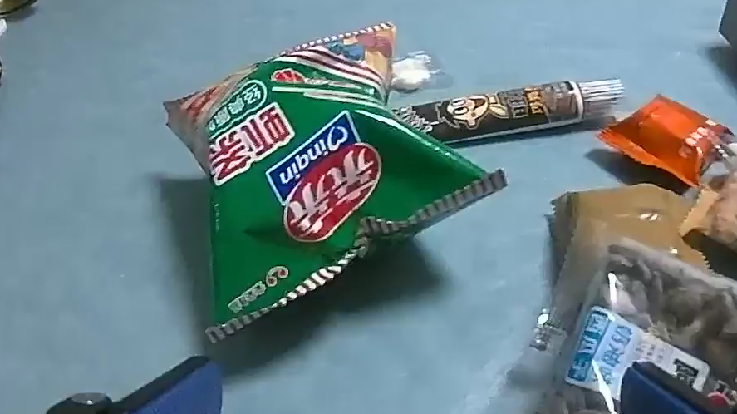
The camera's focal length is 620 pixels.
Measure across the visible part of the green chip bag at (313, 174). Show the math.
Physical size ≈ 8.7 cm
Opposite edges: (255, 65), (357, 257)
Apparent size = √((357 - 255)² + (257 - 65)²) = 217 px
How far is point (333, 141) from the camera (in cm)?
22.4
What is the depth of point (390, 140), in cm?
23.0
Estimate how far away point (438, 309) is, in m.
0.251
